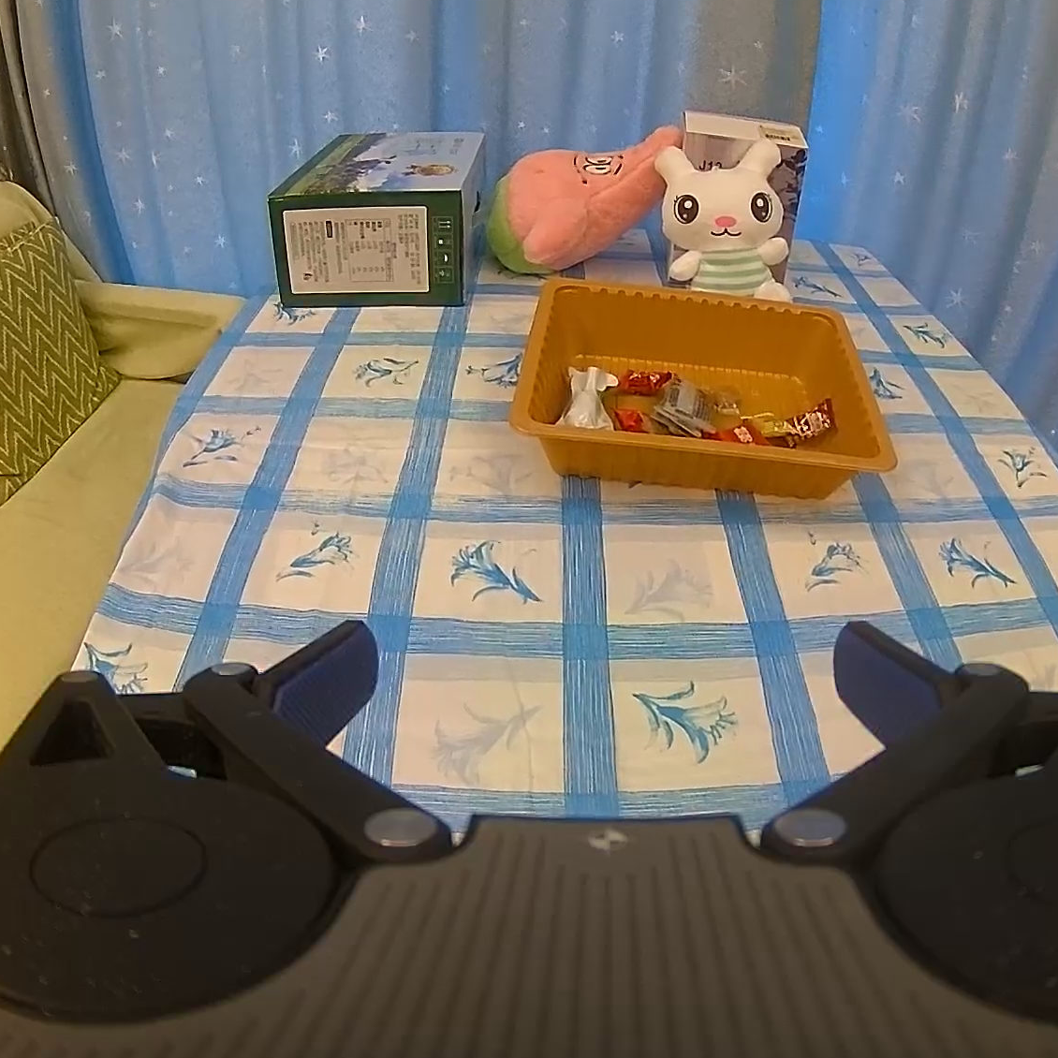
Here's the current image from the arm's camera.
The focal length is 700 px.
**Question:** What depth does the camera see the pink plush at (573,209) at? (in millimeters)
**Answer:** Roughly 717 mm from the viewpoint.

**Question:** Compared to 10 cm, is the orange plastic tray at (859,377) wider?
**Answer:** yes

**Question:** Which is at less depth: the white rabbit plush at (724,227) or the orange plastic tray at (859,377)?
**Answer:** The orange plastic tray is in front.

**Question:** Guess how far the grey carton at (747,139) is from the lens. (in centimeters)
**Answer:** 67.8 cm from the camera.

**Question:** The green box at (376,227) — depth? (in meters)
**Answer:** About 0.649 m from the camera.

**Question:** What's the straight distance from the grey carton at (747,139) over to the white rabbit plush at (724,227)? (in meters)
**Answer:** I'd say 0.116 m.

